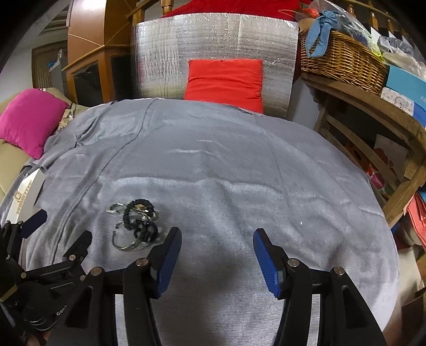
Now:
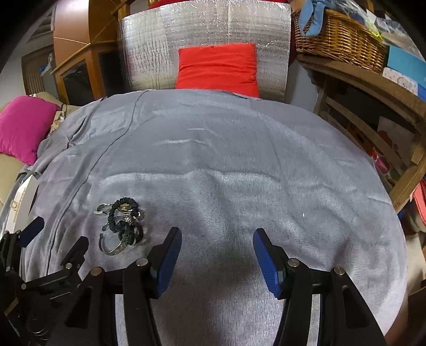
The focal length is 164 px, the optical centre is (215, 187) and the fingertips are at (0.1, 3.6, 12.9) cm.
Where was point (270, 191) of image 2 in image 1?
[272, 201]
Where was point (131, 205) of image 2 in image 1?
[146, 206]
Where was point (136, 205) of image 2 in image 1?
[151, 206]
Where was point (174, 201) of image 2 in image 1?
[186, 205]
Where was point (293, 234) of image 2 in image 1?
[292, 238]
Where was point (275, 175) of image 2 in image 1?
[277, 187]
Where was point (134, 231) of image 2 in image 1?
[149, 230]
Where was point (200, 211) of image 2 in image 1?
[211, 215]
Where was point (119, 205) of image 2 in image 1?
[134, 206]
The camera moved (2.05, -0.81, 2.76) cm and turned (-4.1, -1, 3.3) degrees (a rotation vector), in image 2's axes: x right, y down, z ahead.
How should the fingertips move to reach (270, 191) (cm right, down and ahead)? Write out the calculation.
Same point in image 1: (272, 201)
Lens distortion: small
With the camera's turn undone = (272, 201) rotated by (4.1, 1, -3.3) degrees = (275, 186)
Parallax in x = 275 - 270 = 5 px, too small to triangulate
Depth ≈ 24.5 cm
Right of the camera ≈ 8.6 cm
Down from the camera ≈ 0.6 cm
Offset = (right, down, depth) - fingertips = (8.6, 0.6, 24.5) - (0.1, 3.6, 12.9) = (8.5, -3.0, 11.6) cm
Between the fingers? no
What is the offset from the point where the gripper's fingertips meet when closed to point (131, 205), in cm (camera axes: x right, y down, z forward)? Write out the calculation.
Same point in image 1: (146, 206)
Lens distortion: too large to triangulate
Depth ≈ 21.6 cm
Right of the camera ≈ -12.2 cm
Down from the camera ≈ 2.6 cm
Offset = (right, down, depth) - fingertips = (-12.2, 2.6, 21.6) - (0.1, 3.6, 12.9) = (-12.3, -1.0, 8.7) cm
Between the fingers? no
